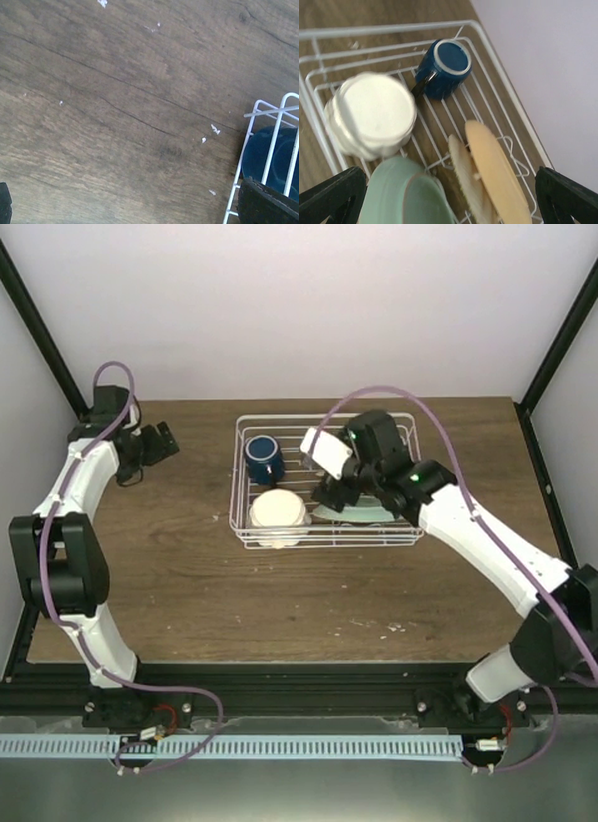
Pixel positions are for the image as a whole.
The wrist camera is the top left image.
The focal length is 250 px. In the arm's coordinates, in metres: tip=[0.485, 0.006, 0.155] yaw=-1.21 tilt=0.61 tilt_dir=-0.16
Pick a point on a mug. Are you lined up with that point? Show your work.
Mug: pixel (273, 158)
Going straight down, the gripper lands at: (74, 157)
Error right in the image ≈ 0.186 m
Error up in the image ≈ -0.005 m
Image right, in the arm's axes = (cos(yaw), sin(yaw)) = (cos(-1.21), sin(-1.21)) = (0.353, -0.936)
Image up, in the arm's axes = (-sin(yaw), cos(yaw)) = (0.936, 0.353)
Move = error right * image right + error up * image up = 0.186 * (0.353, -0.936) + (-0.005) * (0.936, 0.353) = (0.061, -0.176) m
New position = tip + move = (0.485, 0.006) + (0.061, -0.176) = (0.546, -0.170) m
Distance to move = sqrt(0.061^2 + (-0.176)^2) = 0.186 m
Lined up (within 0.02 m)? 0.186 >= 0.02, so no
